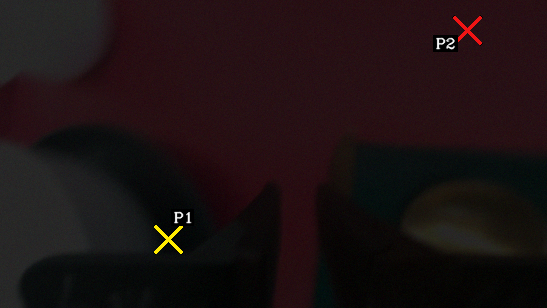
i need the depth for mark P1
17.1 cm

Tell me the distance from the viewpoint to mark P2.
12.9 cm

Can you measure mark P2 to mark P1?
19.6 cm

